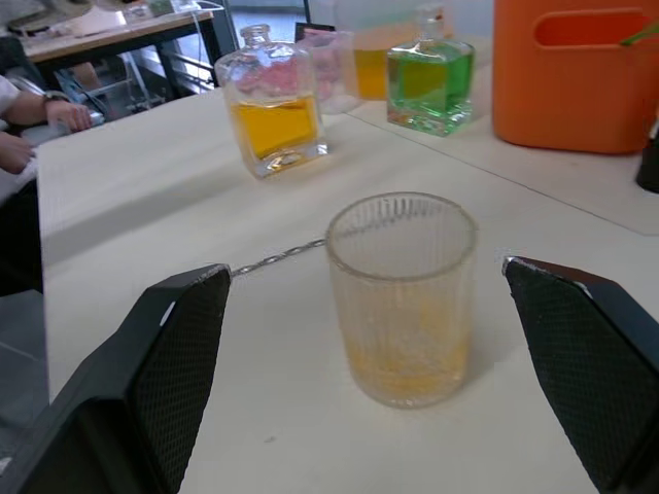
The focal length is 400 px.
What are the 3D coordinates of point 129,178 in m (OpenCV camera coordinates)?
(-0.244, -0.078, 0.488)

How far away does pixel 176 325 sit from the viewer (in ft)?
0.229

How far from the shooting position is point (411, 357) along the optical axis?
7.31 inches

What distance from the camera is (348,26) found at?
0.557 m

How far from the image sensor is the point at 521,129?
1.308ft

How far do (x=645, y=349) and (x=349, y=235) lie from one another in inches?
5.80

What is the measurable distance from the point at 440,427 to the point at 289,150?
326mm

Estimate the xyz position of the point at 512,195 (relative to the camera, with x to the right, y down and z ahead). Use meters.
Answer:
(0.160, -0.042, 0.351)

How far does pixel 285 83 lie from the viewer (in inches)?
16.00

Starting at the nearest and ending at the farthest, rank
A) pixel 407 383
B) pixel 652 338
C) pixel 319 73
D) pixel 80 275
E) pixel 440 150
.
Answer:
pixel 652 338, pixel 407 383, pixel 80 275, pixel 440 150, pixel 319 73

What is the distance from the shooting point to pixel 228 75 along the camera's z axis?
0.395 m

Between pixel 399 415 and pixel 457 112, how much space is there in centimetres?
36.7

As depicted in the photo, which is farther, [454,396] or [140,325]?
[454,396]

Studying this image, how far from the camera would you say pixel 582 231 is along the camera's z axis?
0.977ft

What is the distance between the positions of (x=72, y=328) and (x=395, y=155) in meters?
0.342

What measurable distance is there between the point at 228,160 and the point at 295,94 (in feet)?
0.422

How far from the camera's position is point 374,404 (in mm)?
216

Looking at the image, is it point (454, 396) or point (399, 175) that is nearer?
point (454, 396)

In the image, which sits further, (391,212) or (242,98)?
(242,98)

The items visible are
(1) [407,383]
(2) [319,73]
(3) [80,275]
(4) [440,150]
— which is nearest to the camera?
(1) [407,383]

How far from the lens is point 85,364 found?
6.1 cm

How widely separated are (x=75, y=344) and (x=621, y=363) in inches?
12.38

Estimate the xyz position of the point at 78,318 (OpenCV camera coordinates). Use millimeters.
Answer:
(-188, 57, 300)
